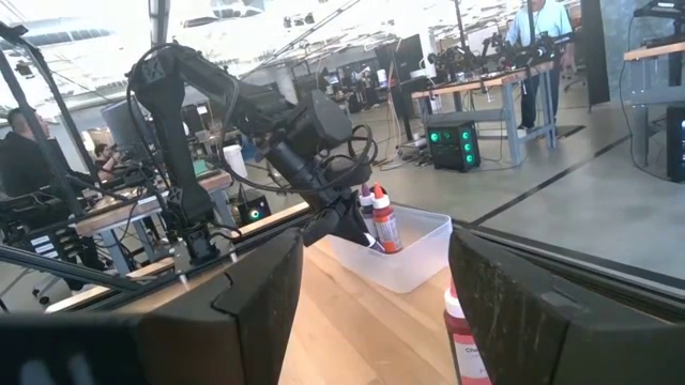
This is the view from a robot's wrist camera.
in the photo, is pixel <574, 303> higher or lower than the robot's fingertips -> lower
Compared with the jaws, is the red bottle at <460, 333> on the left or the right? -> right
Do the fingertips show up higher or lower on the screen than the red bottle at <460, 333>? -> higher
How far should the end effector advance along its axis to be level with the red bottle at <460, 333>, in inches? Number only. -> 5.3
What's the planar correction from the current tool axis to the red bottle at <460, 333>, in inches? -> 3.5 right; 6.3 down
